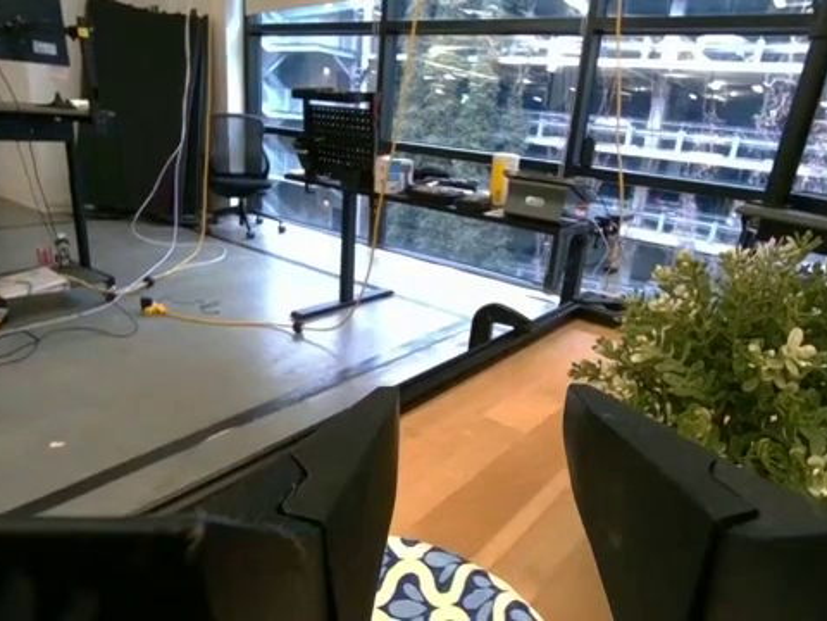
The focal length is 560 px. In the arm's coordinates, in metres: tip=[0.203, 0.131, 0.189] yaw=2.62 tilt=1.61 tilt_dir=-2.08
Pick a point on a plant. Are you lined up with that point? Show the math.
Plant: at (783, 356)
Where the gripper would land if lowered vertically: below the picture
Gap right in the picture: about 0.136 m
Gap up in the picture: about 0.116 m
Picture right, in the arm's axes = (cos(yaw), sin(yaw)) = (cos(2.62), sin(2.62)) = (-0.867, 0.498)
Picture up, in the arm's axes = (-sin(yaw), cos(yaw)) = (-0.498, -0.867)
Move = gap right * picture right + gap up * picture up = 0.136 * (-0.867, 0.498) + 0.116 * (-0.498, -0.867) = (-0.176, -0.033) m
New position = tip + move = (0.203, 0.131) + (-0.176, -0.033) = (0.027, 0.098) m
Length of the move = sqrt((-0.176)^2 + (-0.033)^2) = 0.179 m
Lined up (within 0.02 m)? 0.179 >= 0.02, so no
